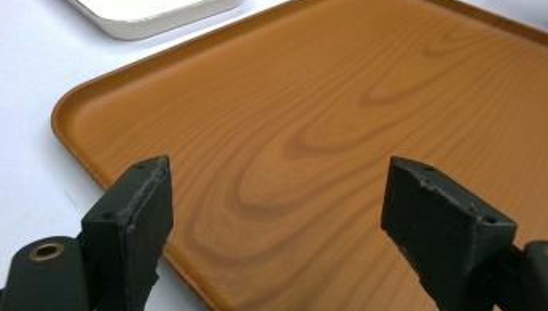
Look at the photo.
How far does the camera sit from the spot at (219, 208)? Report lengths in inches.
Somewhere near 6.8 in.
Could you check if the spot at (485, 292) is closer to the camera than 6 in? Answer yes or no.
Yes.
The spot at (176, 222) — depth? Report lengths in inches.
It's about 6.5 in away.
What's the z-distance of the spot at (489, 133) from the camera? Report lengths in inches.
The depth is 9.5 in.
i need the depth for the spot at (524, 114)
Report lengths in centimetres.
I'd say 26.0 cm.
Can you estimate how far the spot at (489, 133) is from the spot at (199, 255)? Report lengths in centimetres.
My estimate is 20.6 cm.
